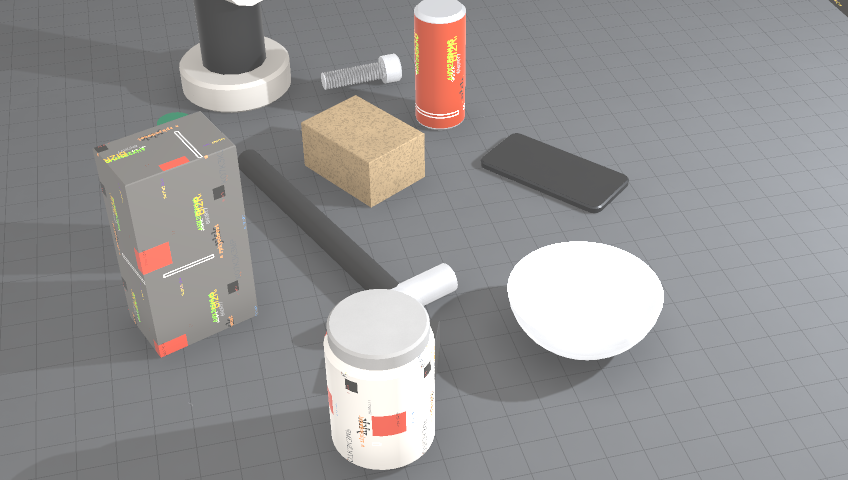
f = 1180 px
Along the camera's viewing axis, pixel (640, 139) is 48.8 inches out.
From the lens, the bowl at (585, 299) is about 40.7 inches away.
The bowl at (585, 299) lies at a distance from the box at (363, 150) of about 10.4 inches.
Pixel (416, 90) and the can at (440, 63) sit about 2.1 inches from each other.
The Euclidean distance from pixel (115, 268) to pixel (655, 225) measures 20.0 inches.
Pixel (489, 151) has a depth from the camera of 47.7 inches.
